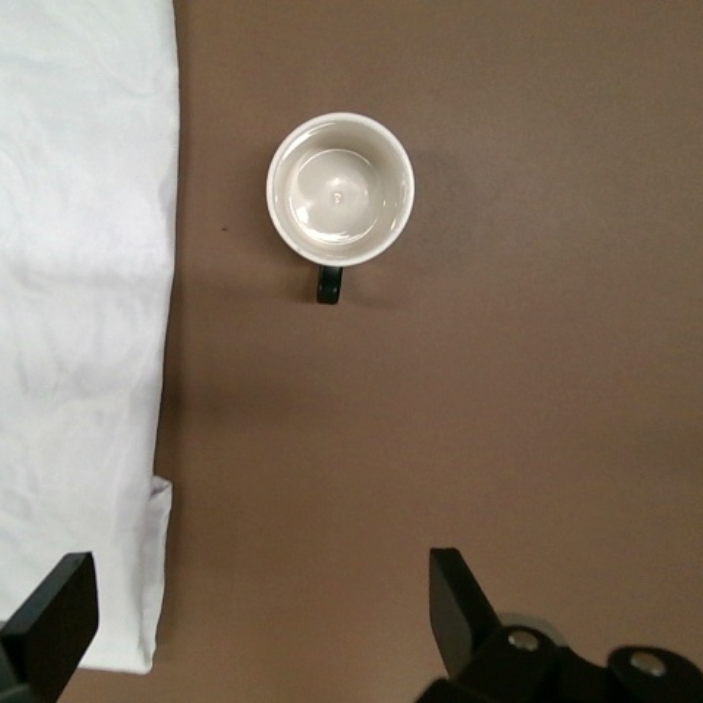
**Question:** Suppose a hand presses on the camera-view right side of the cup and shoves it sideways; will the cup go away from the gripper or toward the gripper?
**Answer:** toward the gripper

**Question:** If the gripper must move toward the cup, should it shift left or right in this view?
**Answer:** right

